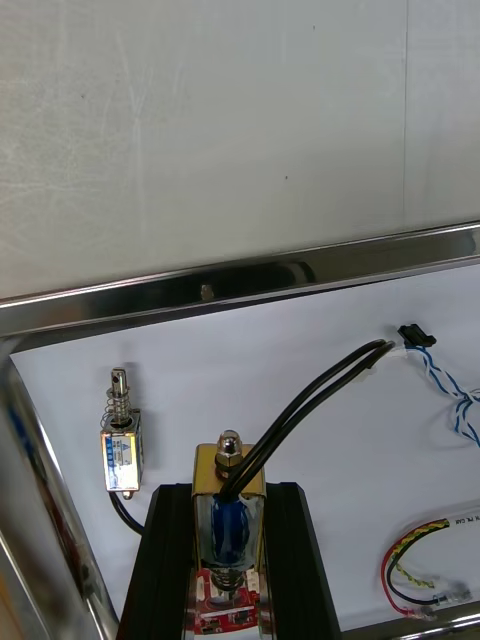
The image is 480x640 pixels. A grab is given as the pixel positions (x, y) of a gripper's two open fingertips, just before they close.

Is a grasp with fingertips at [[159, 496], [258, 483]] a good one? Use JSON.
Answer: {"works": false, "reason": "misses"}

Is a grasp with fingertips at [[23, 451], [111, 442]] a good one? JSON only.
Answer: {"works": false, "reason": "finger_hits_object"}

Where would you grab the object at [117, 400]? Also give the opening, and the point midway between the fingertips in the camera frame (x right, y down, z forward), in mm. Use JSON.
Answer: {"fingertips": [[78, 425], [166, 414]], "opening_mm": 36, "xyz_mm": [-44, 45, 161]}

